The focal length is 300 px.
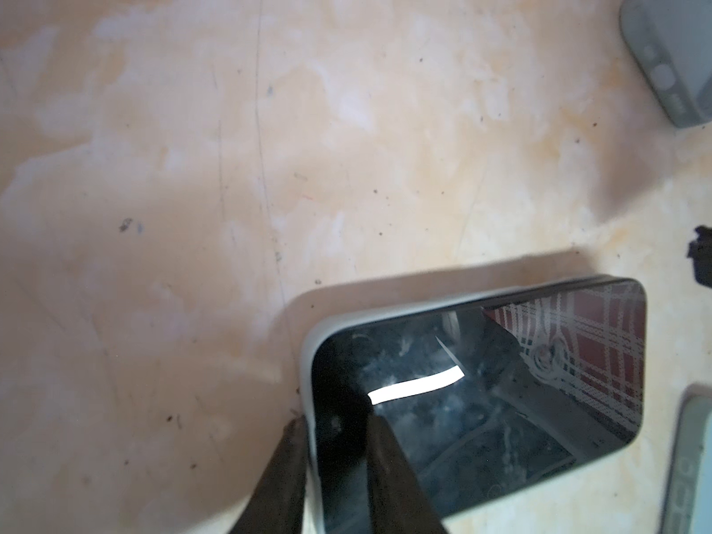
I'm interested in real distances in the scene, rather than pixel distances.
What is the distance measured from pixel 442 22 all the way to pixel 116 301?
144 millimetres

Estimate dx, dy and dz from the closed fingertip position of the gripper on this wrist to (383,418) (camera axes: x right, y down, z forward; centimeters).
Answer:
(1.5, -0.8, -0.4)

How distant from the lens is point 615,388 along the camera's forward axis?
137 mm

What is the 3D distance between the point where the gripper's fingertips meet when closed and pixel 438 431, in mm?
37

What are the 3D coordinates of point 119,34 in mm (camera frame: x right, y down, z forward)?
(-67, -61, 79)

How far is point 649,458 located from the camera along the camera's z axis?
0.168 meters

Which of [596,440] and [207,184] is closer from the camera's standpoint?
[207,184]

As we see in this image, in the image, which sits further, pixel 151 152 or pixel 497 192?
pixel 497 192

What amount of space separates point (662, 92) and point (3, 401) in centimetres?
28.5

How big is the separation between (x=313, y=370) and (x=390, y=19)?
0.117 m

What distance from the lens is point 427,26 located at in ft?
0.375

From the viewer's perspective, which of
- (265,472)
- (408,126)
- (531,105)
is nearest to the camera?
(265,472)

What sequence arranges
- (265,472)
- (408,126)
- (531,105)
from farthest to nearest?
(531,105) → (408,126) → (265,472)

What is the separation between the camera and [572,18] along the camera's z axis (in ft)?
0.462

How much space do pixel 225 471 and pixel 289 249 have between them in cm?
6.9

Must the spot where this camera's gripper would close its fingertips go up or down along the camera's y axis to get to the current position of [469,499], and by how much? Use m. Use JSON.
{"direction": "down", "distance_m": 0.030}

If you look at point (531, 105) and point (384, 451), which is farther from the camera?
point (531, 105)

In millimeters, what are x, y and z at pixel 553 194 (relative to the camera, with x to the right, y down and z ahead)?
(87, -30, 139)

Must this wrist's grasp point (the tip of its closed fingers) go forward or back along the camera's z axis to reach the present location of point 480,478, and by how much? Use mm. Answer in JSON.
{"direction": "forward", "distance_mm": 21}

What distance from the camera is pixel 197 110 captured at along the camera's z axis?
0.087 metres

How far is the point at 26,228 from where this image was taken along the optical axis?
0.240ft

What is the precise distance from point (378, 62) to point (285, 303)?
0.282ft

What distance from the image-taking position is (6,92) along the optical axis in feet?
0.233

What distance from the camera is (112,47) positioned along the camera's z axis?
7.9cm

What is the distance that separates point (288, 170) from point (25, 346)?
0.085 m

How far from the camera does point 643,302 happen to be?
0.139 m

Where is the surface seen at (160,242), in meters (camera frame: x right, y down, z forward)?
(-0.058, -0.007, 0.084)
